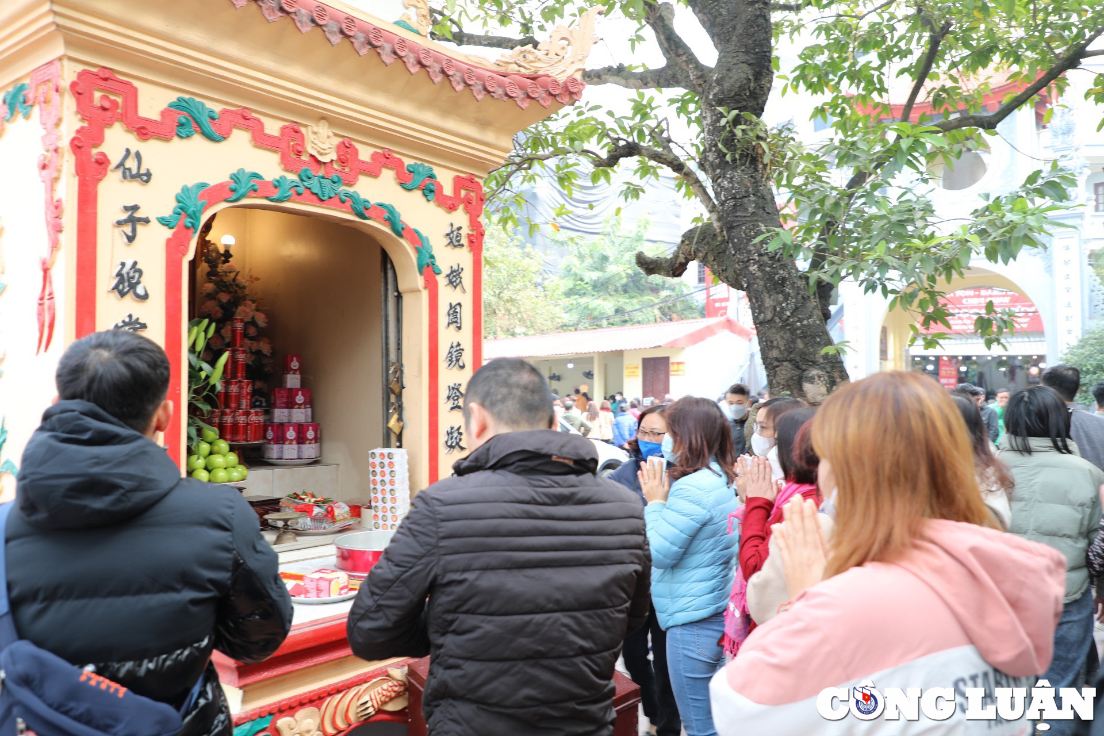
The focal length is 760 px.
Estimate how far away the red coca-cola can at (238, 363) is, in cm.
423.0
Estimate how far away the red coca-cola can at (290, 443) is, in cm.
436.3
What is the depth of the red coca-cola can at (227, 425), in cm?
415.6
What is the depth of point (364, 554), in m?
3.209
